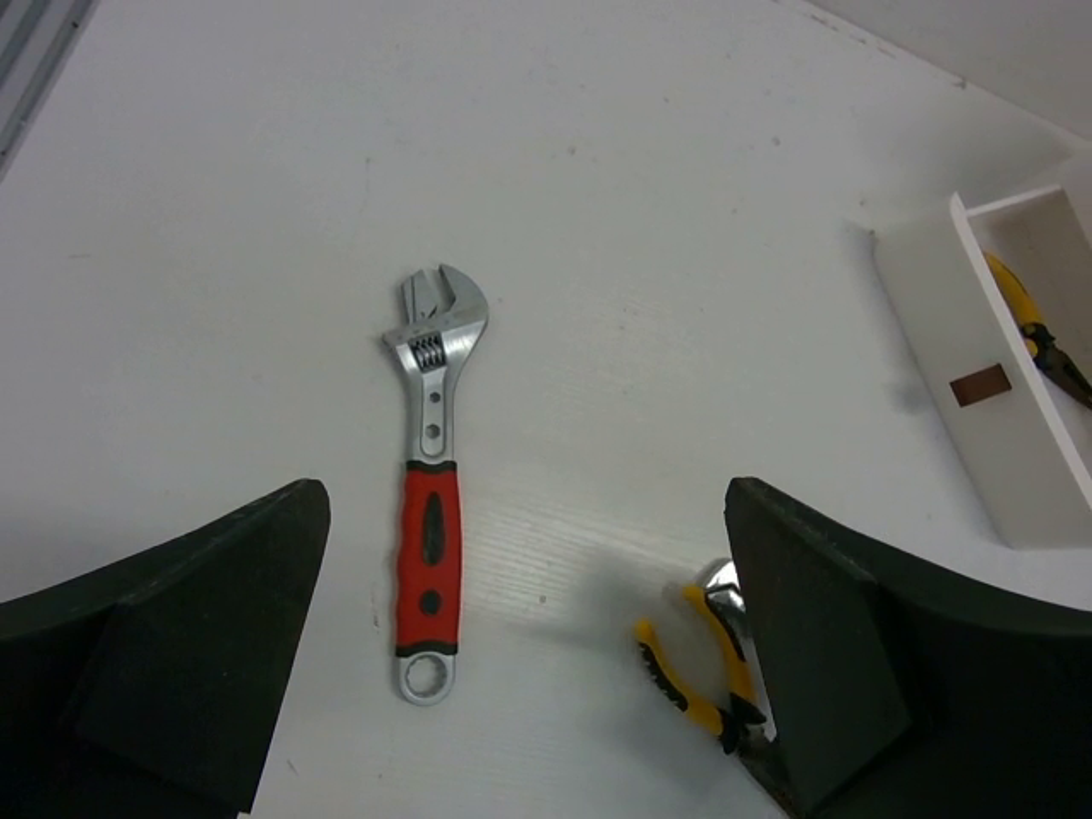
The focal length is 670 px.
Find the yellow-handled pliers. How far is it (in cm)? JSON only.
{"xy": [1055, 365], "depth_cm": 54.3}
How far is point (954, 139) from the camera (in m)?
0.601
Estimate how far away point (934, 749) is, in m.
0.070
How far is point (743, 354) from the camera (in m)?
0.475
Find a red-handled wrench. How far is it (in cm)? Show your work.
Position in the image: (446, 323)
Opposite edges: (402, 692), (441, 265)
Apparent span = sqrt((441 - 402)^2 + (692 - 265)^2) = 429 px
Actual span ≈ 25.0 cm
Depth = focal length * actual span / apparent span = 670 * 25.0 / 429 = 39.0 cm
